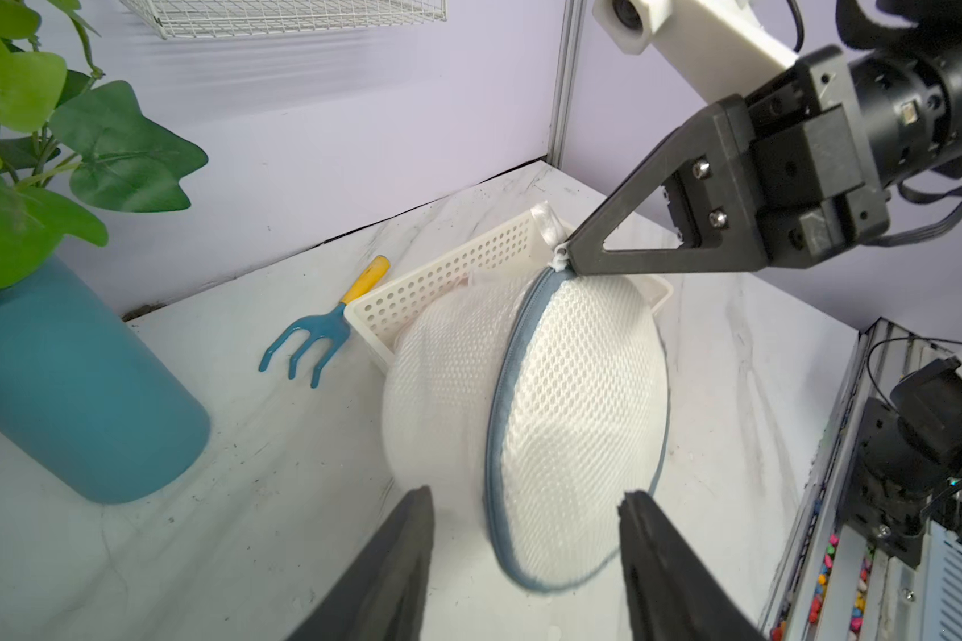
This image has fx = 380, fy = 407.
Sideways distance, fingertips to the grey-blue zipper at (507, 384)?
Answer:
1.0 centimeters left
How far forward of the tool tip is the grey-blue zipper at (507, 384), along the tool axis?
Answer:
~6.5 centimeters
